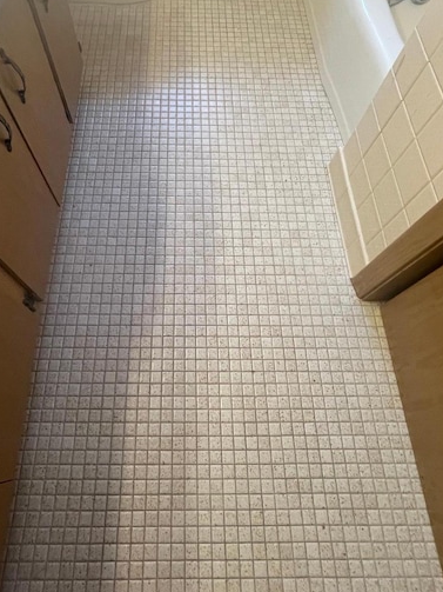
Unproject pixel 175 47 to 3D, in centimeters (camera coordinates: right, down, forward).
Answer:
(-15, -84, 163)

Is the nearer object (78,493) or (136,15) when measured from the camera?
(78,493)

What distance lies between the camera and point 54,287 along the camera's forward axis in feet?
4.20

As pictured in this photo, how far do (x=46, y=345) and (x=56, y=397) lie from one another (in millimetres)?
125

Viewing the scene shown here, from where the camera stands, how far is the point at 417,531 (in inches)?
44.9

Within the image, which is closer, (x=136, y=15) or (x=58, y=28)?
(x=58, y=28)

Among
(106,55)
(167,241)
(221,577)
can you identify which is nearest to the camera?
(221,577)

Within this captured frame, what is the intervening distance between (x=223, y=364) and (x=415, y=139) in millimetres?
642

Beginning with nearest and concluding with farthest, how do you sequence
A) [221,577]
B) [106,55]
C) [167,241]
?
[221,577], [167,241], [106,55]

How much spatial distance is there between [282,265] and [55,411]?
0.65 meters

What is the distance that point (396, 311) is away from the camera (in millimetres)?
1232

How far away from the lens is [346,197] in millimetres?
1354

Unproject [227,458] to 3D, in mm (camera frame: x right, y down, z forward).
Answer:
(9, 335, 1163)

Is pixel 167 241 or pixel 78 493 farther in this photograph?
pixel 167 241

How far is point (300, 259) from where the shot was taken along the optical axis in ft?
4.46

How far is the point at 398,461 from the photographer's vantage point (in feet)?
3.90

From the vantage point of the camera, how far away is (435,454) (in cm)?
111

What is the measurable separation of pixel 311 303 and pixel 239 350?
0.22 m

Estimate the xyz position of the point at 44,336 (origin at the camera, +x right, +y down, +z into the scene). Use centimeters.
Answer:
(-43, 9, 123)

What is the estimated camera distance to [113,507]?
3.63 ft

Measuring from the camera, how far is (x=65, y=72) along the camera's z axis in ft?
4.21

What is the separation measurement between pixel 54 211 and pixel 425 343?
0.90m

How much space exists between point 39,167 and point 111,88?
0.59 meters
